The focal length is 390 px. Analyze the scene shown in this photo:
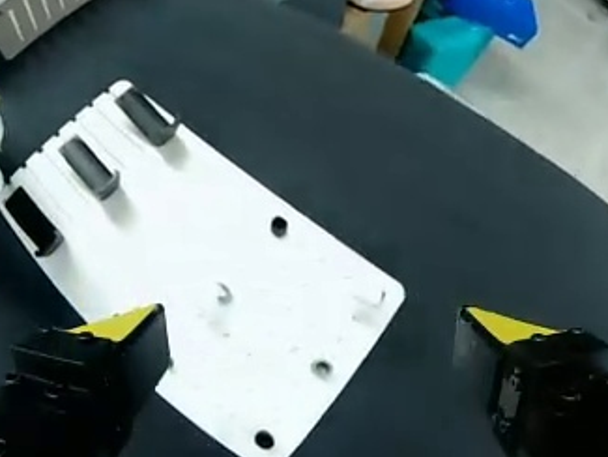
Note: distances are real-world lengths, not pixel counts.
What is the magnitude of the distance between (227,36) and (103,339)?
0.35 m

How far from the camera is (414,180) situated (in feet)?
1.03

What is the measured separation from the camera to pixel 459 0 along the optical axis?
1.01 metres

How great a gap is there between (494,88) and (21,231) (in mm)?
1612

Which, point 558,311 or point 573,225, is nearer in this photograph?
point 558,311

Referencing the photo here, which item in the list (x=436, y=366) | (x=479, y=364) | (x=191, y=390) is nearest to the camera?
(x=479, y=364)

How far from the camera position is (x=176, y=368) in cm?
23.4

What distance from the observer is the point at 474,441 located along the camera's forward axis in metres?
0.24

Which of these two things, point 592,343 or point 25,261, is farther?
point 25,261

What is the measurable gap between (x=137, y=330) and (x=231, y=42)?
1.097 feet

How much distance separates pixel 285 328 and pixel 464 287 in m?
0.14

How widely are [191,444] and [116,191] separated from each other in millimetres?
187

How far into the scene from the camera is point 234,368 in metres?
0.24

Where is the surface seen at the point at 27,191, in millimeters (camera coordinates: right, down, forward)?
(-223, -20, 261)

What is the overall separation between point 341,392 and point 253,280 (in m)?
0.10

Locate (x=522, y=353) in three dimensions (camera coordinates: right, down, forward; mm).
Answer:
(46, 28, 72)

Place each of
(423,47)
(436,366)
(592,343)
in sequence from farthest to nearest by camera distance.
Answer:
(423,47) → (436,366) → (592,343)

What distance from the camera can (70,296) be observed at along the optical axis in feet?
0.79

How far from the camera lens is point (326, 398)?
0.786ft

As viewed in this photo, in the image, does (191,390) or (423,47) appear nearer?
(191,390)

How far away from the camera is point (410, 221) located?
0.30 meters

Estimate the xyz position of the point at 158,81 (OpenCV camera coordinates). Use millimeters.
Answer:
(-134, -130, 323)

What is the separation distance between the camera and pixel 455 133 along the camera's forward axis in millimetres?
338
